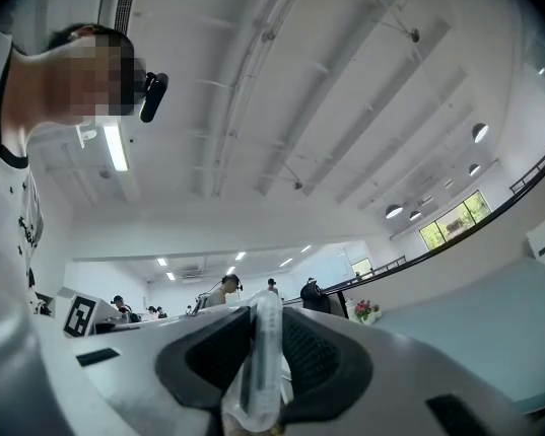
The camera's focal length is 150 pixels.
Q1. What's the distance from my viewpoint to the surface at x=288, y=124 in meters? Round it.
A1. 2.5 m.

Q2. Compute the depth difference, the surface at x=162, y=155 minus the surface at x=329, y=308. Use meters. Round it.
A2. 1.0 m.

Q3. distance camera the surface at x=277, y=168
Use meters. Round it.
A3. 3.2 m.

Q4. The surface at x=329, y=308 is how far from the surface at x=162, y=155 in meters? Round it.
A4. 3.0 m.

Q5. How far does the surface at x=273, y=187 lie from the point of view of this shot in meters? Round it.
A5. 3.7 m.

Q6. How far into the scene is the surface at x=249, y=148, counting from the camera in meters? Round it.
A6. 2.7 m.

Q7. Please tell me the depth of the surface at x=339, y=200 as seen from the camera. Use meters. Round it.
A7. 4.9 m.

